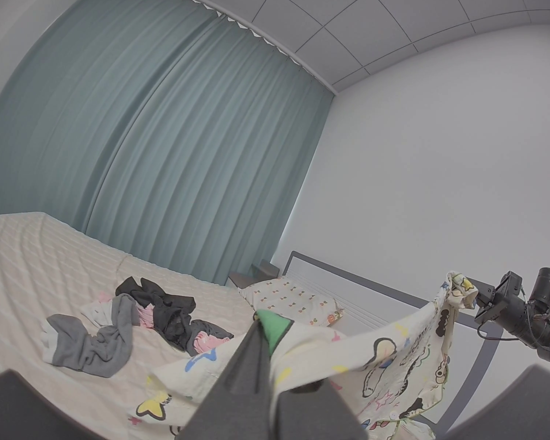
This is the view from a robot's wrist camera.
The spot at pixel 383,284 appears at a camera distance of 3 feet.
The spot at pixel 156,112 lies at a distance from the spot at pixel 383,284 of about 7 feet.
Relative to the camera, the spot at pixel 268,99 sits at a depth of 6 feet.
The spot at pixel 156,112 sits 4 feet from the camera.
Comparing the spot at pixel 267,176 and the spot at pixel 204,131, the smaller distance from the camera belongs to the spot at pixel 204,131.
Along the camera's viewing axis, the spot at pixel 313,289 is 4 feet out.
Measured in 3D, the distance from the spot at pixel 409,155 to the spot at pixel 268,99 is 5 feet.
